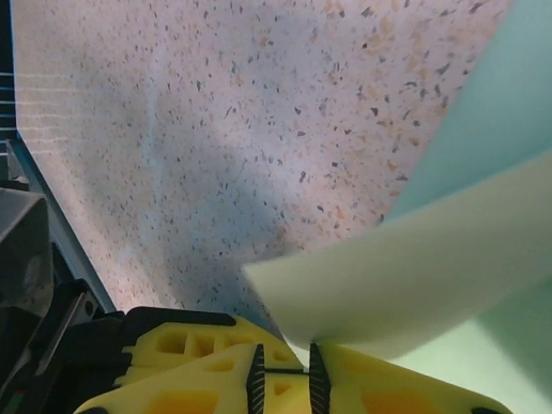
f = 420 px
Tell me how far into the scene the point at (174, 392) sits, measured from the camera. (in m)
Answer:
Its depth is about 0.069 meters.
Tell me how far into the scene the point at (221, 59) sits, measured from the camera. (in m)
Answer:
Its depth is about 0.169 meters.
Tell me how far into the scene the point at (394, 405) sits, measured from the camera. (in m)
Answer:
Its depth is about 0.069 meters.
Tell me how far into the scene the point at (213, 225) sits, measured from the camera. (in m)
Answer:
Its depth is about 0.192 meters.
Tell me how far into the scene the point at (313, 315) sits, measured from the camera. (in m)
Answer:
Its depth is about 0.093 meters.
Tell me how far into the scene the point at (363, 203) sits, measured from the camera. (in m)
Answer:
Its depth is about 0.125 meters.
